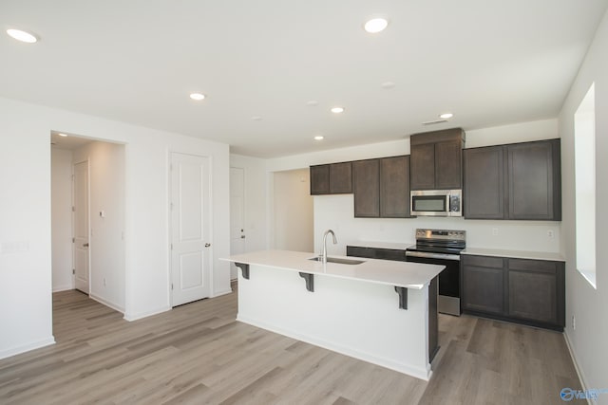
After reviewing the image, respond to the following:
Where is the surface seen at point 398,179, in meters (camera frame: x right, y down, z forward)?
(1.44, -0.35, 4.82)

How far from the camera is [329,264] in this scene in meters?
3.36

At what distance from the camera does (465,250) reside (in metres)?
4.20

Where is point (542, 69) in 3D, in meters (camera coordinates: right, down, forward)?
(1.91, -1.06, 2.52)

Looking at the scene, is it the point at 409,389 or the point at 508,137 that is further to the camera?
the point at 508,137

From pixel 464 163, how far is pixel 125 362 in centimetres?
451

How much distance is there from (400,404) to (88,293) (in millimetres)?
5135

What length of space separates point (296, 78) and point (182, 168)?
8.94 feet

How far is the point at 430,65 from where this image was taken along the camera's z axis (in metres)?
2.41

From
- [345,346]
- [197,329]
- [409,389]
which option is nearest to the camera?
[409,389]

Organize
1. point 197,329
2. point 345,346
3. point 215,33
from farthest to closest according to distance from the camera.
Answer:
point 197,329
point 345,346
point 215,33

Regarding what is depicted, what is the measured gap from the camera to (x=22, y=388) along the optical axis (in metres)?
2.56

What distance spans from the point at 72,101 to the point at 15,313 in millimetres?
2197

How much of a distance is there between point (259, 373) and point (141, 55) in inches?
106

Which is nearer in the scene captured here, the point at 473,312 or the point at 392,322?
the point at 392,322

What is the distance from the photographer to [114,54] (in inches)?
86.6

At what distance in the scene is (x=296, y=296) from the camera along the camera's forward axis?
11.5 ft

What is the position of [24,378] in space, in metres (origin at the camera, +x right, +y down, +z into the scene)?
(-2.40, 1.51, 2.70)

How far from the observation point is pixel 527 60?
2.34 meters

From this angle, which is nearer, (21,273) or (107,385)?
(107,385)

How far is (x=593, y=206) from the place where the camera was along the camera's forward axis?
8.66 feet

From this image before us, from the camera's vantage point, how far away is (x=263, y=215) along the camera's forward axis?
22.4 feet

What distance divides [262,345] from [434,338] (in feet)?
5.65
